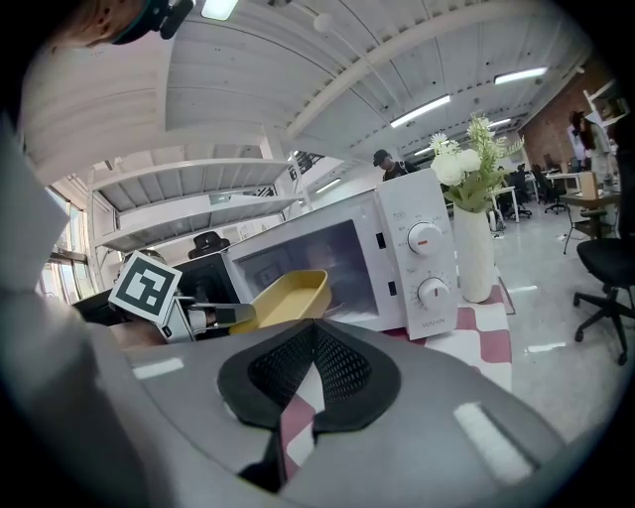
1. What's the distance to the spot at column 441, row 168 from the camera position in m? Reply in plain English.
Around 0.19 m.
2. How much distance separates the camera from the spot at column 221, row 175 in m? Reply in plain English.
The camera is 1.29 m from the spot at column 221, row 175.
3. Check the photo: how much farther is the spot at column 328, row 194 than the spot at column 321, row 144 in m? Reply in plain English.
The spot at column 328, row 194 sits 2.15 m further back.
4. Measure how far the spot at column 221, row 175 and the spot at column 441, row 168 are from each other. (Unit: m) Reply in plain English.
~1.73 m
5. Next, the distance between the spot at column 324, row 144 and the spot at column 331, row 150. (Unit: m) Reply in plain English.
It comes to 0.27 m.
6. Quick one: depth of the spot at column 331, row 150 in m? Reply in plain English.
Its depth is about 3.21 m.
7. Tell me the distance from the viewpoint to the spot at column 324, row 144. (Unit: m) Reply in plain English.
3.01 m.
